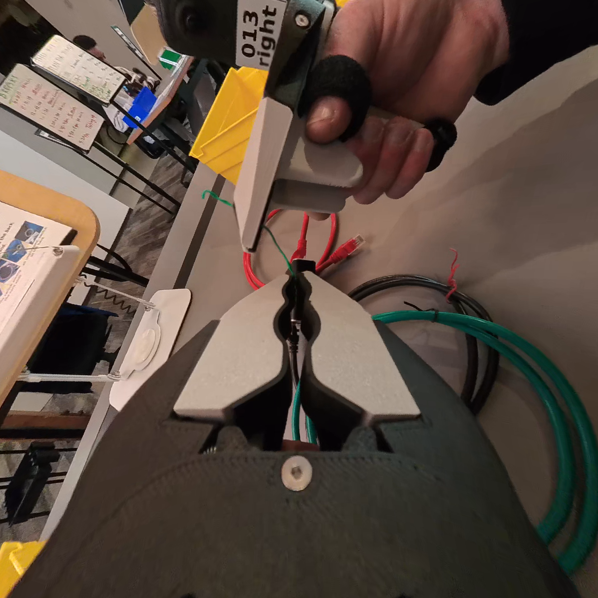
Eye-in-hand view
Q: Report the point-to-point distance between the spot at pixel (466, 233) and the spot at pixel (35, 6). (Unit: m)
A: Close to 8.774m.
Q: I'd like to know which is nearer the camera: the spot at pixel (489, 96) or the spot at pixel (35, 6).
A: The spot at pixel (489, 96) is in front.
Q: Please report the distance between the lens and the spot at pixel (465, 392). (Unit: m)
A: The spot at pixel (465, 392) sits about 0.157m away.
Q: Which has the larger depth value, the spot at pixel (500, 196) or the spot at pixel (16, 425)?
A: I'd go with the spot at pixel (16, 425).
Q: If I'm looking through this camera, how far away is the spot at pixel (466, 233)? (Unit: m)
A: Around 0.206m.
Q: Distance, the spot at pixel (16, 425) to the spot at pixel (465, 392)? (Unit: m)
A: About 2.839m, straight-line.
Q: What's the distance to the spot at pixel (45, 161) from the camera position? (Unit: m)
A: Approximately 3.484m.
